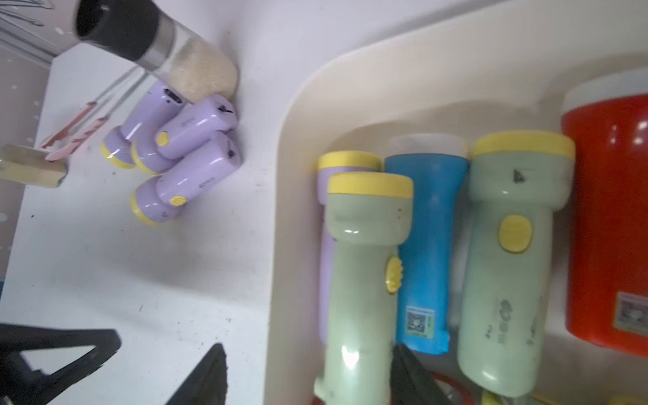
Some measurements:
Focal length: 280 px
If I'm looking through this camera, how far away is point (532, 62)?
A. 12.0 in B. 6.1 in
B
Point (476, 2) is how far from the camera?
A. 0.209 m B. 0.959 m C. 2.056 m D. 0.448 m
A
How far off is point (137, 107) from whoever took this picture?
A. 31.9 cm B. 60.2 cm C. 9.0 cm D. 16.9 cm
A
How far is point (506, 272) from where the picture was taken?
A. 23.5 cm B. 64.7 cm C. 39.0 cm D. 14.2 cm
D
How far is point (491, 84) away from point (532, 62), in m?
0.022 m
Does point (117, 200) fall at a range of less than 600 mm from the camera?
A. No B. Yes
B
